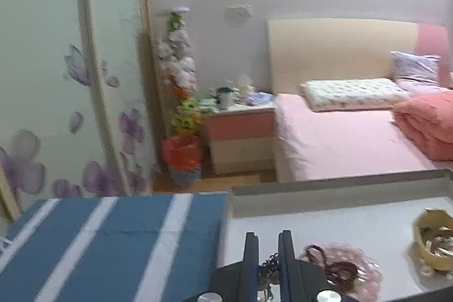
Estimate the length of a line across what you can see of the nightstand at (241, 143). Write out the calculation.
Actual size ≈ 45.6 cm
Edges: (237, 104), (244, 171)
Size in the image = √((244 - 237)² + (171 - 104)²) = 67 px
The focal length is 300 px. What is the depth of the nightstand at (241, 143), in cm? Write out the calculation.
Distance from the camera = focal length · actual size / size in the image = 300 · 45.6 / 67 = 204.2 cm
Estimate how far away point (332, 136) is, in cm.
143.6
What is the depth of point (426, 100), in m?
1.251
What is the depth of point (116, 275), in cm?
29.0
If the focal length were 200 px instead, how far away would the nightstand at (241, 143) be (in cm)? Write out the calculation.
Distance from the camera = focal length · actual size / size in the image = 200 · 45.6 / 67 = 136.1 cm
